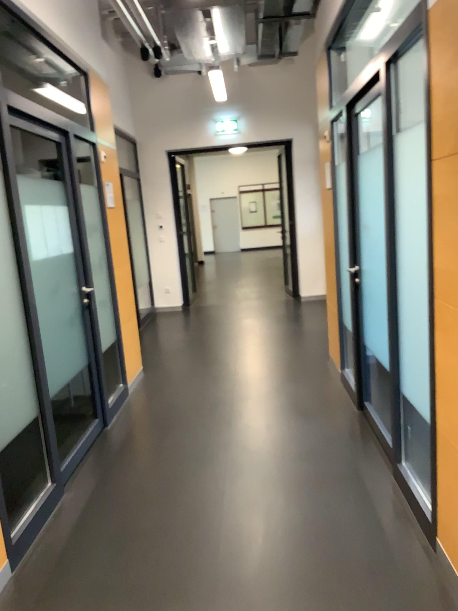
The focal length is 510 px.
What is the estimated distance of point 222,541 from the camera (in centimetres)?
231

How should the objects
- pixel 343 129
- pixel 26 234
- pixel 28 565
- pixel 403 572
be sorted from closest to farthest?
pixel 403 572
pixel 28 565
pixel 26 234
pixel 343 129

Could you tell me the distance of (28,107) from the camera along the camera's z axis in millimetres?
2723

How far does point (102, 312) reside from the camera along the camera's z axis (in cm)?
402

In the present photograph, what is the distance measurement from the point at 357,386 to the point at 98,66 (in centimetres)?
329

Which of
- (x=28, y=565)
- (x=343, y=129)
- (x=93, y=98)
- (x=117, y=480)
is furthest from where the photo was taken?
(x=93, y=98)

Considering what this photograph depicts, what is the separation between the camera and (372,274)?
9.73 ft

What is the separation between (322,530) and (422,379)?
2.77 feet

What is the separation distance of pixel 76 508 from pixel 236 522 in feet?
2.81

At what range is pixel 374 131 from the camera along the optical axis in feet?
9.26

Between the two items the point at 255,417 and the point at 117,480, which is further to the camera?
the point at 255,417

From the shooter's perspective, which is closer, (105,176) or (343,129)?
(343,129)

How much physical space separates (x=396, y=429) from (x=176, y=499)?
1225 millimetres

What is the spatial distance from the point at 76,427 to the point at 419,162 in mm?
2602

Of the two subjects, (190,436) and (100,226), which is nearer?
(190,436)

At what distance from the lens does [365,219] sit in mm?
3295

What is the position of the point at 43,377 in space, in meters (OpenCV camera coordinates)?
(-0.95, 0.37, 2.62)

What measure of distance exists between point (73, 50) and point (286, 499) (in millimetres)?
3355

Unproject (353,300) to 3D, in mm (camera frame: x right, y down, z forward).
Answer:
(868, -21, 3623)

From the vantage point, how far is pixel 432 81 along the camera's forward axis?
169 cm

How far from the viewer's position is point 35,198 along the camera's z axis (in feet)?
10.2

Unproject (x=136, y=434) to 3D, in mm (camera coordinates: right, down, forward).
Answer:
(-647, 899, 3537)

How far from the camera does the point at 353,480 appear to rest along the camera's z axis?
273 cm
